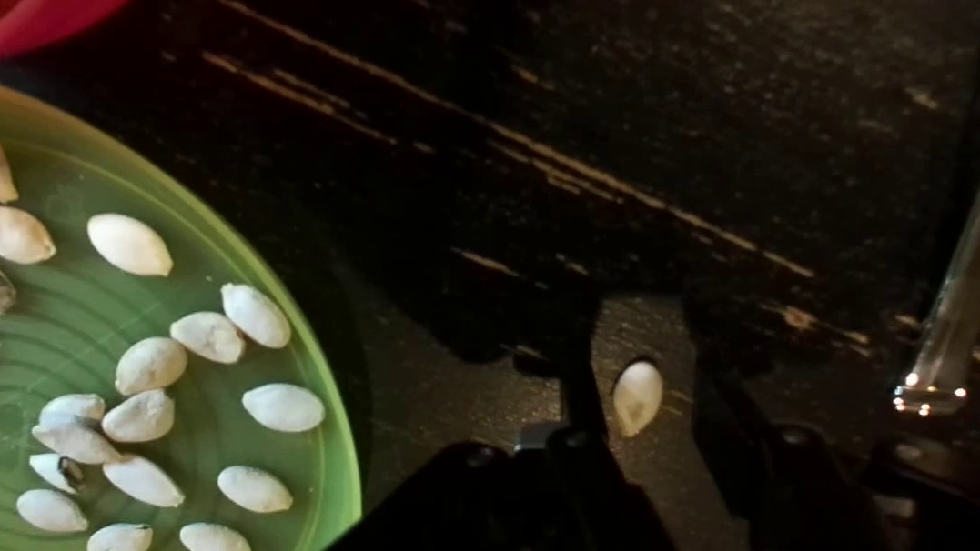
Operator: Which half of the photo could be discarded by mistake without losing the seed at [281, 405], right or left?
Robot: Right.
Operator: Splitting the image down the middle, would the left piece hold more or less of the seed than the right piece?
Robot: More.
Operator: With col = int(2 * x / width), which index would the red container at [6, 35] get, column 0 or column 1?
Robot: Column 0.
